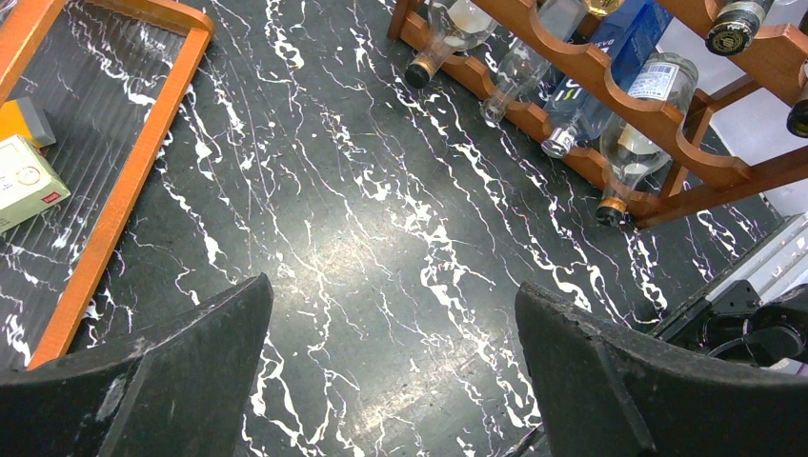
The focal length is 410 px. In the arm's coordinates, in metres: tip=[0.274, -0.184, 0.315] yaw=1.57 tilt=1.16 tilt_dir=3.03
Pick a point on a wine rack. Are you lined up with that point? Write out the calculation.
Wine rack: pixel (770, 61)
Going straight down, the gripper lands at: (321, 322)
Gap right in the image ≈ 0.320 m
Gap up in the image ≈ 0.194 m
Image right, in the arm's axes = (cos(yaw), sin(yaw)) = (cos(1.57), sin(1.57)) = (0.001, 1.000)
Image up, in the arm's axes = (-sin(yaw), cos(yaw)) = (-1.000, 0.001)
Move = gap right * image right + gap up * image up = 0.320 * (0.001, 1.000) + 0.194 * (-1.000, 0.001) = (-0.194, 0.320) m
New position = tip + move = (0.274, -0.184) + (-0.194, 0.320) = (0.080, 0.136) m
Length of the move = sqrt((-0.194)^2 + 0.320^2) = 0.374 m
Lined up (within 0.02 m)? 0.374 >= 0.02, so no
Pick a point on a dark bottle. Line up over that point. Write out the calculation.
Dark bottle: pixel (736, 26)
Going straight down, the gripper lands at: (321, 322)
Gap right in the image ≈ 0.265 m
Gap up in the image ≈ 0.201 m
Image right, in the arm's axes = (cos(yaw), sin(yaw)) = (cos(1.57), sin(1.57)) = (0.001, 1.000)
Image up, in the arm's axes = (-sin(yaw), cos(yaw)) = (-1.000, 0.001)
Move = gap right * image right + gap up * image up = 0.265 * (0.001, 1.000) + 0.201 * (-1.000, 0.001) = (-0.201, 0.265) m
New position = tip + move = (0.274, -0.184) + (-0.201, 0.265) = (0.073, 0.081) m
Length of the move = sqrt((-0.201)^2 + 0.265^2) = 0.333 m
Lined up before the move (within 0.02 m)? 0.333 >= 0.02, so no
